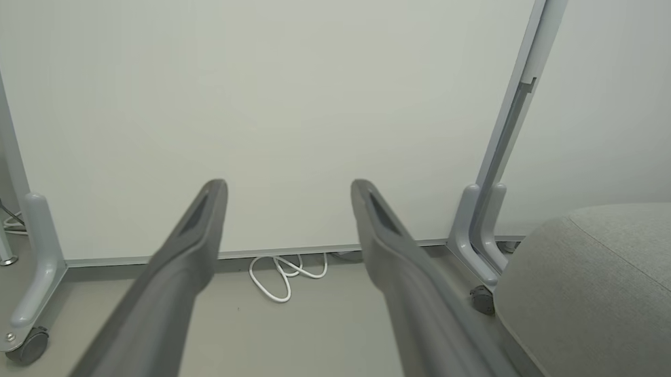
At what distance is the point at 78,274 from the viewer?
719mm

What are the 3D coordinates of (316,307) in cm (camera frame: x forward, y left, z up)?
(75.4, 4.4, -26.5)

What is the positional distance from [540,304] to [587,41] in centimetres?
56.6

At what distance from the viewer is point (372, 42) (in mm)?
603

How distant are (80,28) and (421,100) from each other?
2.060 feet

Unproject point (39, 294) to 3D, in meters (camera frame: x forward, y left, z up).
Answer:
(0.574, 0.564, -0.207)

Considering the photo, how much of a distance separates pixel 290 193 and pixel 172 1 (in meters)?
0.421

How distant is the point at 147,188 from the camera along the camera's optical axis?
0.622 meters

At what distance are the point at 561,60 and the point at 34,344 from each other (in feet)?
3.864

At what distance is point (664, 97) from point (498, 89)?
1.617 ft

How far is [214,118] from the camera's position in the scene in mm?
592

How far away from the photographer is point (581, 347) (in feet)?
1.613

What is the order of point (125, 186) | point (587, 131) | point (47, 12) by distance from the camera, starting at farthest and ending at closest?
point (587, 131) > point (125, 186) > point (47, 12)

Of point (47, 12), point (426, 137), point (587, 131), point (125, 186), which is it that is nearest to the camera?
point (47, 12)

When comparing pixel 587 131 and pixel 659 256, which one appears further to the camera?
pixel 587 131

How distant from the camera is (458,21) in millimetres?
628

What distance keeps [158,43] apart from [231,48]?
0.119 meters

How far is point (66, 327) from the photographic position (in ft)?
1.988

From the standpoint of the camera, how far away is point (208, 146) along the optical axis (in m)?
0.614

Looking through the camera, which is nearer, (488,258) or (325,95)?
(325,95)

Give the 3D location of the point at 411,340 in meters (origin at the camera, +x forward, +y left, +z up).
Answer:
(0.066, -0.014, -0.029)

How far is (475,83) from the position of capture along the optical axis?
0.706 m

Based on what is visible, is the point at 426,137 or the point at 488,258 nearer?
the point at 426,137
